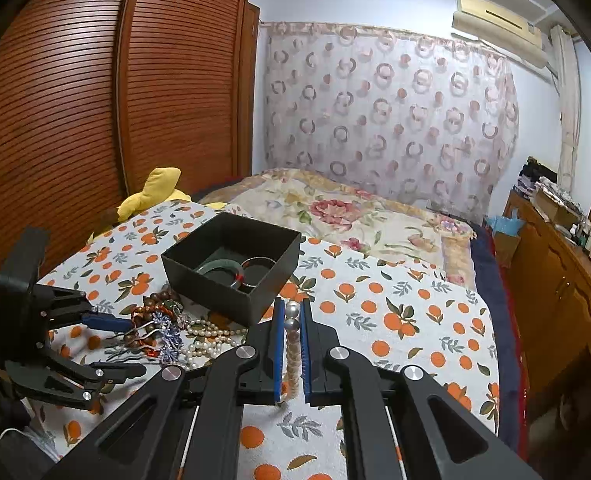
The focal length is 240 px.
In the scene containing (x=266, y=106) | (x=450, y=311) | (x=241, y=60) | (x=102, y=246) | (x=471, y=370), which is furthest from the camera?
(x=266, y=106)

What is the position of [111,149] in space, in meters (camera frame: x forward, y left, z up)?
(0.675, 0.707, 0.357)

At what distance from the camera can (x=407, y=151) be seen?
1749 mm

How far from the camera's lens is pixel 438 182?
5.660 ft

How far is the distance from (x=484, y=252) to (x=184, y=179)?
59.78 inches

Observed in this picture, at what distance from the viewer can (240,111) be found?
4.018ft

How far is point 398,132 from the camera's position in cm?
170.6

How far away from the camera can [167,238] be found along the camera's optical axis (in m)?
0.379

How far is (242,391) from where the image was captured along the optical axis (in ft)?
0.206

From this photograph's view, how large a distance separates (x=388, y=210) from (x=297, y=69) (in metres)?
1.568

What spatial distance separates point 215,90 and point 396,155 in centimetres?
148.9

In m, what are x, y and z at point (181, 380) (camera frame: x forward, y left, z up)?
(0.060, 0.036, -0.044)

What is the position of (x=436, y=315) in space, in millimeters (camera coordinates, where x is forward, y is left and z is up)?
(269, -189, -100)

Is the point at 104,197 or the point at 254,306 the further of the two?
the point at 104,197

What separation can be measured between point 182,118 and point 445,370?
1213 mm

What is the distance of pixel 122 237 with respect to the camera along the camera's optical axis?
374 mm

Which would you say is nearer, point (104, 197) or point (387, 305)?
point (387, 305)

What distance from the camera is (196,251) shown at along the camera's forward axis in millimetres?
309

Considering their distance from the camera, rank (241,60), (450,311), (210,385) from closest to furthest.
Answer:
(210,385) → (450,311) → (241,60)

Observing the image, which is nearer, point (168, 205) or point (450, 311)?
point (450, 311)

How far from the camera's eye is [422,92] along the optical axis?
1.446 metres

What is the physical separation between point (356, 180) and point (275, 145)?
861 mm

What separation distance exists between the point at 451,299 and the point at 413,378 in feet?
1.002
